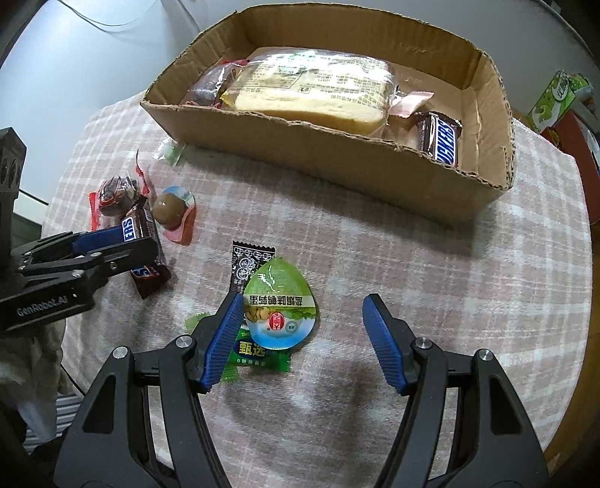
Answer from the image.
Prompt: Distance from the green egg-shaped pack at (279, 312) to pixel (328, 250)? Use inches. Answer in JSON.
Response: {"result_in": 1.9}

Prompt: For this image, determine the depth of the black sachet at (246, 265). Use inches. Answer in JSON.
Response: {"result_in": 5.4}

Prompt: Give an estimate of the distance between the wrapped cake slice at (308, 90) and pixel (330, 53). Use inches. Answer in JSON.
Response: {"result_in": 2.2}

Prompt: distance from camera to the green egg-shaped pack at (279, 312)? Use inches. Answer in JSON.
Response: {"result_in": 4.7}

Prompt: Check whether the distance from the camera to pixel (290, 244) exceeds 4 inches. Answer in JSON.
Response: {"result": true}

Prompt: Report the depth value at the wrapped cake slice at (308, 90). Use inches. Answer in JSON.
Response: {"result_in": 4.9}

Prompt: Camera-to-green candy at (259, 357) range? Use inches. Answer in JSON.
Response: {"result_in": 4.8}

